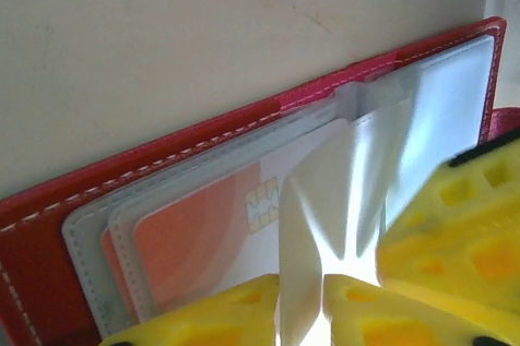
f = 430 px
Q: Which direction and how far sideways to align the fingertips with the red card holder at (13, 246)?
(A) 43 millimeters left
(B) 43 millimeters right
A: A
